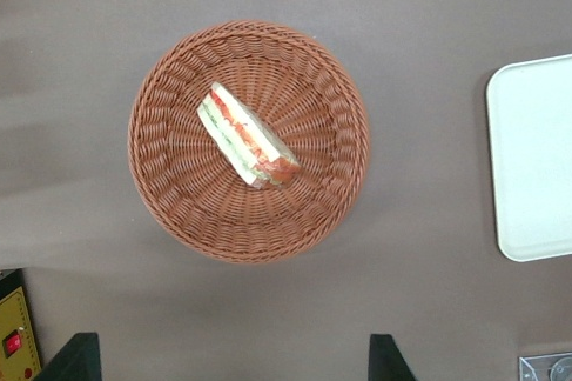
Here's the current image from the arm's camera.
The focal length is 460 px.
In reality, the basket at (165, 171) is 29cm wide.
The z-distance from the camera to the basket at (165, 171) is 60cm.
